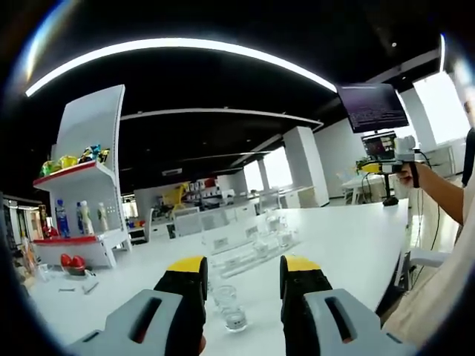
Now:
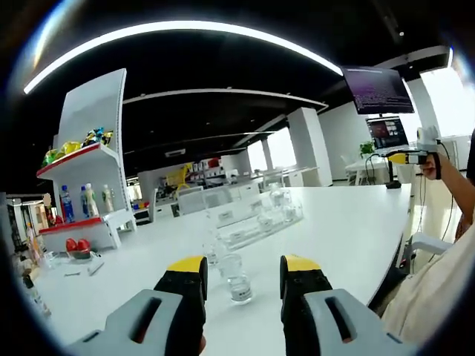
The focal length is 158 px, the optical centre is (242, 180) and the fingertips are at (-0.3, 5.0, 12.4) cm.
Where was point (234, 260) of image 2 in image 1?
[229, 292]
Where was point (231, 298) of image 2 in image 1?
[226, 326]
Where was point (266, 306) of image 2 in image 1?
[262, 334]
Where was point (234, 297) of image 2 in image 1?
[229, 325]
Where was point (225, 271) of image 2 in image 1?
[220, 302]
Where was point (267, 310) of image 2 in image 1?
[262, 337]
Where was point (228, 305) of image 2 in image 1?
[223, 333]
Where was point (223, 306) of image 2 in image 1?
[218, 333]
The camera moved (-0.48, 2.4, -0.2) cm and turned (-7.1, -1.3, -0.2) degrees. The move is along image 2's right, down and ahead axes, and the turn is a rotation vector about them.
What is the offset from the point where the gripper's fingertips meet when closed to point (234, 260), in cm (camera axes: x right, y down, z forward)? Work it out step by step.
Match in image 1: (229, 292)
Lens distortion: too large to triangulate
Estimated depth: about 22.2 cm
Right of the camera: about -1.3 cm
Down from the camera: about 12.3 cm
Offset = (right, down, depth) - fingertips = (-1.3, 12.3, 22.2) - (-0.3, 5.0, 12.4) = (-1.0, 7.3, 9.8) cm
Between the fingers? no
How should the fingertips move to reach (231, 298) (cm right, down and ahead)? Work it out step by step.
Match in image 1: (226, 326)
Lens distortion: too large to triangulate
Estimated depth: about 21.4 cm
Right of the camera: about -1.8 cm
Down from the camera: about 20.2 cm
Offset = (right, down, depth) - fingertips = (-1.8, 20.2, 21.4) - (-0.3, 5.0, 12.4) = (-1.5, 15.2, 9.0) cm
Between the fingers? no
